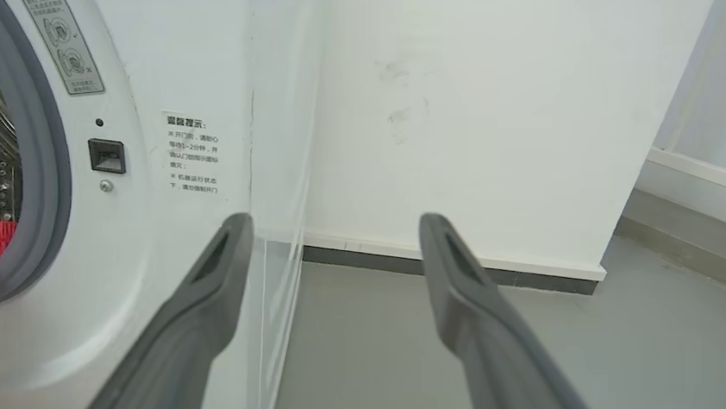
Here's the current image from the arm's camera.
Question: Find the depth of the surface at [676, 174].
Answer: ~142.0cm

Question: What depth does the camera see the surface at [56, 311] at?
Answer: ~33.7cm

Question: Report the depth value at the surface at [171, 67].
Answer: ~22.6cm

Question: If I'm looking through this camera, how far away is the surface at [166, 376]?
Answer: ~6.9cm

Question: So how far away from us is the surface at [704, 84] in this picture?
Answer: ~129.6cm

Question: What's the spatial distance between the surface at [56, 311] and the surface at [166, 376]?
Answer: ~35.6cm

